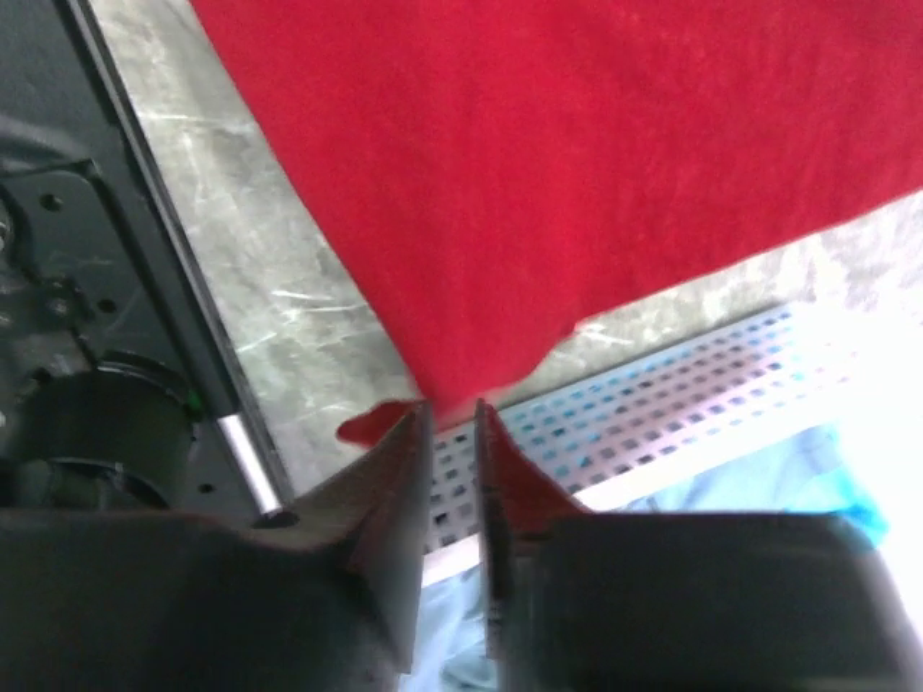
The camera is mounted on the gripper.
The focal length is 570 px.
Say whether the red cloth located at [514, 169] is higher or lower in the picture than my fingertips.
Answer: higher
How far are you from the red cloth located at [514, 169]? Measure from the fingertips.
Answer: roughly 12.7 centimeters
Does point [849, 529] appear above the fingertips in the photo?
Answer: no
